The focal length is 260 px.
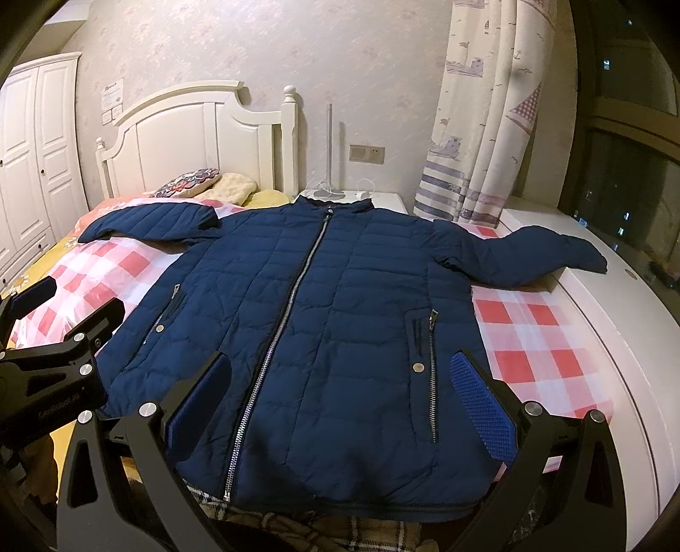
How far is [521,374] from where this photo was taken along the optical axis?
0.266 metres

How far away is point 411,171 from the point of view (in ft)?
3.900

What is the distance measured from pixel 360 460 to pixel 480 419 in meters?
0.148

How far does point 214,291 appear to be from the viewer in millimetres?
350

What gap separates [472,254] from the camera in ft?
1.385

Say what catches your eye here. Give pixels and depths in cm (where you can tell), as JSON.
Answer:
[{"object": "white ledge", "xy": [629, 323]}, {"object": "navy jacket", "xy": [323, 323], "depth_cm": 31.2}, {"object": "checkered sheet", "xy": [536, 340], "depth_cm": 31.0}]

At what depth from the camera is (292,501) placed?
6.11 inches

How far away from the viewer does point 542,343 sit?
30.4 centimetres

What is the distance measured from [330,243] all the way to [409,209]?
0.954m

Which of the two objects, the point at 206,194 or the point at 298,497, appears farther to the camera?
the point at 206,194

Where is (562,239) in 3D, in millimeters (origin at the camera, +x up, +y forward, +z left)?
(88, 402, -459)

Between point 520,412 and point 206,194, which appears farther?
point 206,194

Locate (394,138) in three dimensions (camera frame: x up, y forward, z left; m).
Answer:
(0.678, 1.098, -0.242)

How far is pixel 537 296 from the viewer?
1.301 feet

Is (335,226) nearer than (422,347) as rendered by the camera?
No

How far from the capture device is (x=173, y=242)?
19.33 inches

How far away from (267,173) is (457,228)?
3.376ft

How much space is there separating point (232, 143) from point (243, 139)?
67 millimetres
